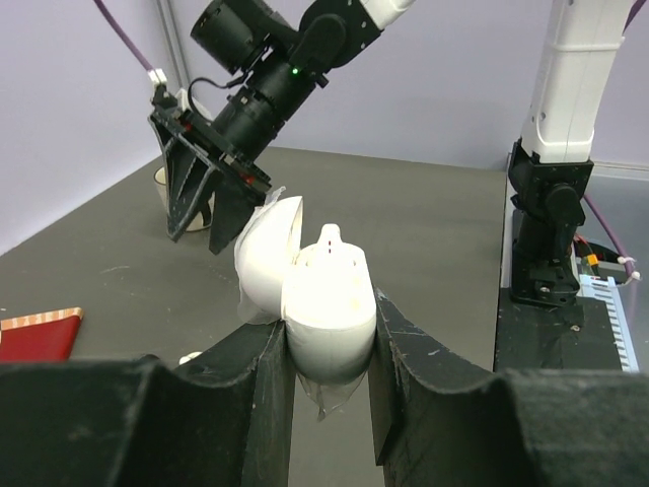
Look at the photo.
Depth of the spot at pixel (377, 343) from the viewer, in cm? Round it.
10 cm

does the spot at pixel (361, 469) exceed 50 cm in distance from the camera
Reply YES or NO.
NO

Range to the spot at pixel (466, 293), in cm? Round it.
48 cm

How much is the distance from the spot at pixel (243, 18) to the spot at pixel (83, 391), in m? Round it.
0.39 m

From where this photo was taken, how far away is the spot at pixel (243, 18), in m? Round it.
0.35 m

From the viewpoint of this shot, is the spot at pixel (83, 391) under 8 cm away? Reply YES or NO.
YES

